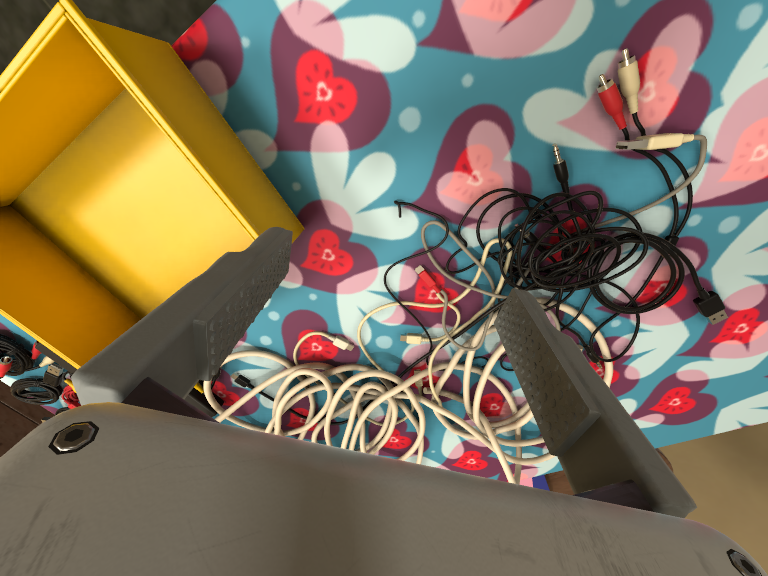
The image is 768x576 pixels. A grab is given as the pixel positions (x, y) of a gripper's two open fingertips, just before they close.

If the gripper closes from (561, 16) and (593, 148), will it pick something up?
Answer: No

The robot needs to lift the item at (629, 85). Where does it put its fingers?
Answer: [[608, 168], [664, 45]]

